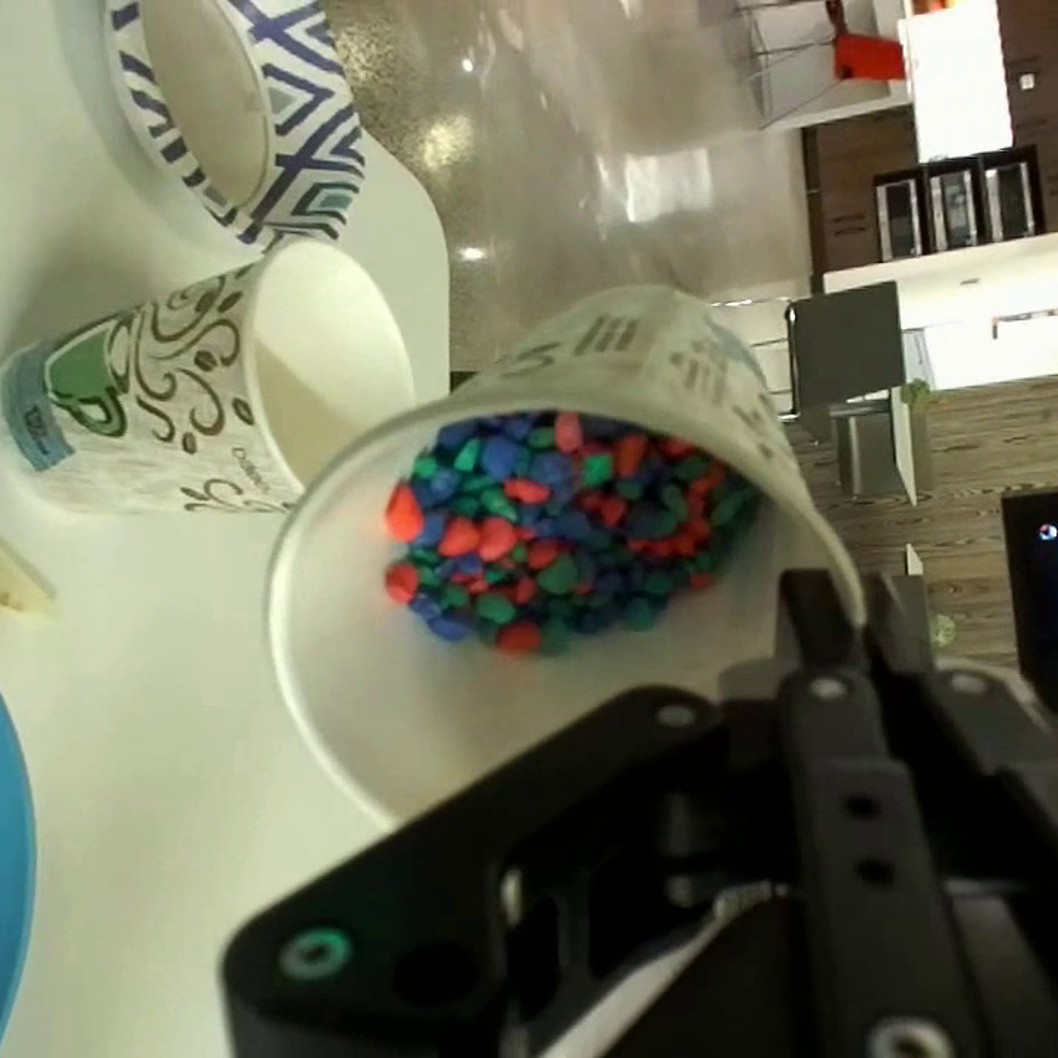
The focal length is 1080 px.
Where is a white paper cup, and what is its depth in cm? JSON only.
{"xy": [184, 409], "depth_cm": 30.8}
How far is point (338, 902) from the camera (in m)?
0.091
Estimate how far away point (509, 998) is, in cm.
9.1
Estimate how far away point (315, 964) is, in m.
0.084
